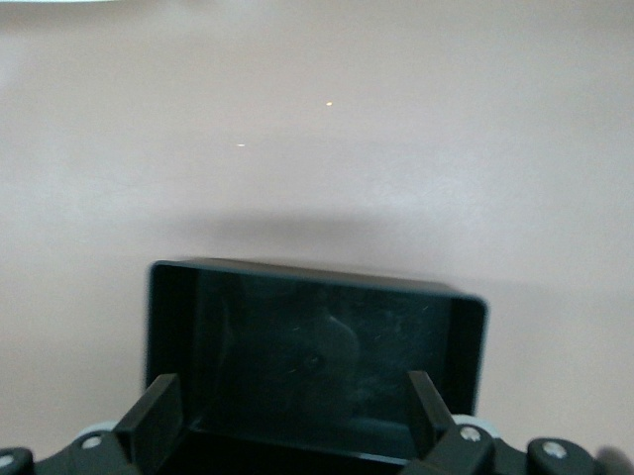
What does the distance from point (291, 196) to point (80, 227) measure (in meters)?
0.282

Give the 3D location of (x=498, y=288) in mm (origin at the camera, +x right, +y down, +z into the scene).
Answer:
(205, 57, 437)

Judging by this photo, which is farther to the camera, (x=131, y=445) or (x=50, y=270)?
(x=50, y=270)

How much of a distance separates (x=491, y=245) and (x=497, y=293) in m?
0.055

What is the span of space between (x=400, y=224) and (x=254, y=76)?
0.811ft

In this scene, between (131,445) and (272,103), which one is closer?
(131,445)

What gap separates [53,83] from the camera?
1.600 ft

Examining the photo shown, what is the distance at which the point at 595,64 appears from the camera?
0.411m

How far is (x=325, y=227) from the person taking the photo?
45.6 centimetres

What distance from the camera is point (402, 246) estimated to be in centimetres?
44.7

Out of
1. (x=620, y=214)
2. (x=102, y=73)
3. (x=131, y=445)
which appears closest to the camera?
(x=131, y=445)

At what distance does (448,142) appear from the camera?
43.4 centimetres

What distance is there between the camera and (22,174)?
19.69 inches

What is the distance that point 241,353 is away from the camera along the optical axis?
18.56 inches

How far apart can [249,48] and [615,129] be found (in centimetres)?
42.2

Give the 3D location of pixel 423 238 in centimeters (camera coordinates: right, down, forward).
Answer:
(12.0, 0.0, 44.4)

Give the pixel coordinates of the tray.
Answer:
(467, 336)

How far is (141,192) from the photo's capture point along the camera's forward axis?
482 mm
